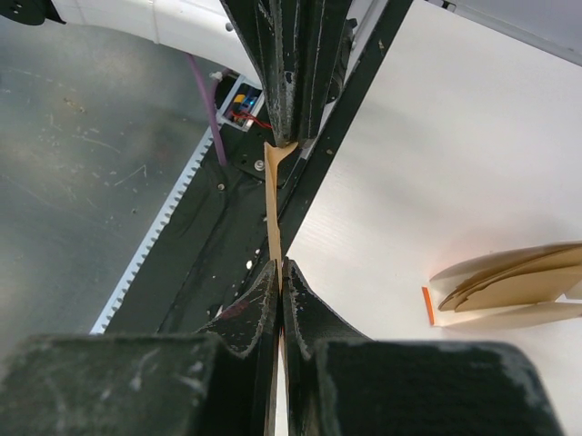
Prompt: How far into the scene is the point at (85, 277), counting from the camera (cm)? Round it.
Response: Around 41 cm.

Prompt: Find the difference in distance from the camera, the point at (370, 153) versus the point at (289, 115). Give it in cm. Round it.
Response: Depth difference is 33 cm.

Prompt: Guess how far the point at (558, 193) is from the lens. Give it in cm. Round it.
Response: Depth: 44 cm.

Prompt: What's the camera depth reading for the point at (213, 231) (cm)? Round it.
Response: Looks like 42 cm.

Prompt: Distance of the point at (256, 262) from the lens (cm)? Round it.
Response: The point at (256, 262) sits about 42 cm away.

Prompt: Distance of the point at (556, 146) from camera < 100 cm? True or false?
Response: true

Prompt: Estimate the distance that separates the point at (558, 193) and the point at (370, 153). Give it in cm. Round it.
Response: About 24 cm apart.

